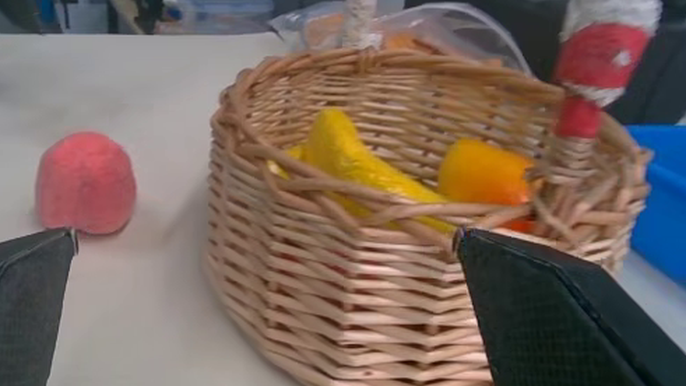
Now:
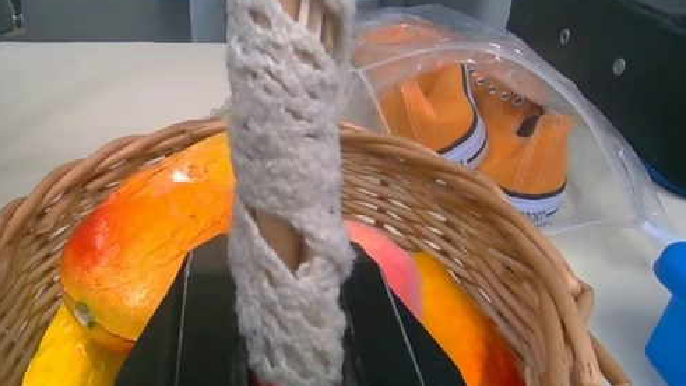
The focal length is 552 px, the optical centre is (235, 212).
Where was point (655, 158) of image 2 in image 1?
hidden
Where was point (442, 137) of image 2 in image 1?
hidden
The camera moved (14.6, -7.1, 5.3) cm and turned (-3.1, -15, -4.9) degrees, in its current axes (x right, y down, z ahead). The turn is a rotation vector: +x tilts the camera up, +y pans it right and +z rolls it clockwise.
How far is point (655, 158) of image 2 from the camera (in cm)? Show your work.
Match in image 1: hidden, so can't triangulate
Depth ~ 42.4 cm
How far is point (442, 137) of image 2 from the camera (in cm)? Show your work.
Match in image 1: hidden, so can't triangulate
Depth ~ 35.7 cm
